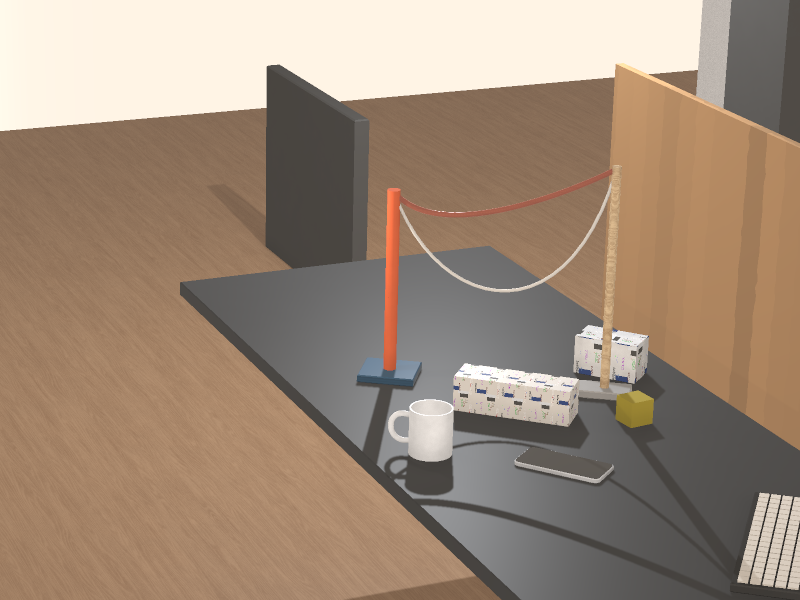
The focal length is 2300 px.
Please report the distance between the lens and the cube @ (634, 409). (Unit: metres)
4.08 meters
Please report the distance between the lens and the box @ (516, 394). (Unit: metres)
4.10 meters
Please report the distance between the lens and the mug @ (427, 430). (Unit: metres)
3.91 meters
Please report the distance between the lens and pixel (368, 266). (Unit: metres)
4.91 meters
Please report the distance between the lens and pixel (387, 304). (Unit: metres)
4.25 meters
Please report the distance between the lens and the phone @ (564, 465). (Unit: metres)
3.91 meters
